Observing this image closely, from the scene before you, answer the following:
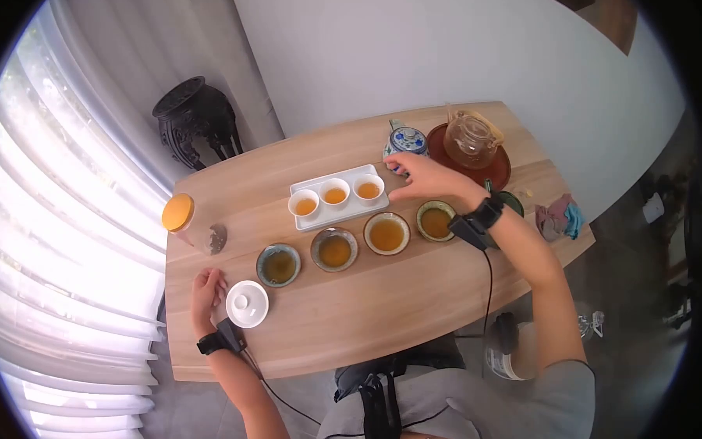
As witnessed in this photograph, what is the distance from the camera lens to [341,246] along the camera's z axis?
1.524ft

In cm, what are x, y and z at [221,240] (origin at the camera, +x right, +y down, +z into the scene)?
(-30.0, 4.8, 49.8)

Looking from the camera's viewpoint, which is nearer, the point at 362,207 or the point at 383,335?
the point at 383,335

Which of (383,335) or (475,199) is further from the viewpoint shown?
(383,335)

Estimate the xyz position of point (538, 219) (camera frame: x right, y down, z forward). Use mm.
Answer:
(468, -3, 462)

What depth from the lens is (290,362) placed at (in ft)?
1.268

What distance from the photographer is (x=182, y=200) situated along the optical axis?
38.2 centimetres

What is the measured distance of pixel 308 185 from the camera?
524mm

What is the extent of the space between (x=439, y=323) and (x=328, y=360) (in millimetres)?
217

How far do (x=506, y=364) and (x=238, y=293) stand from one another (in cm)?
102.4

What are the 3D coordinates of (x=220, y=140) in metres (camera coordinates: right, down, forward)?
(-0.577, -0.358, 0.919)

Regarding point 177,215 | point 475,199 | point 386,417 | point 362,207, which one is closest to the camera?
point 386,417

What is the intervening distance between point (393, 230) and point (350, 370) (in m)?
0.357

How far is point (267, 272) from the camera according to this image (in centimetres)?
45.2

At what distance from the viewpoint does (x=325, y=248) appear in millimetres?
464

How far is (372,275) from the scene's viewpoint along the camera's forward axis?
43.8 centimetres

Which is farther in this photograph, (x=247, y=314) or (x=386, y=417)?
(x=247, y=314)

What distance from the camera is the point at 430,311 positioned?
16.14 inches

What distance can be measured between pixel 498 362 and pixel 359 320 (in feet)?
2.891

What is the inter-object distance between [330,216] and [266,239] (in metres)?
0.159

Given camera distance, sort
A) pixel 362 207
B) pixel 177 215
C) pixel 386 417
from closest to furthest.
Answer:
pixel 386 417
pixel 177 215
pixel 362 207

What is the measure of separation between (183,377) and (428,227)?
0.650 meters

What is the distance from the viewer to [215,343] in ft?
1.175
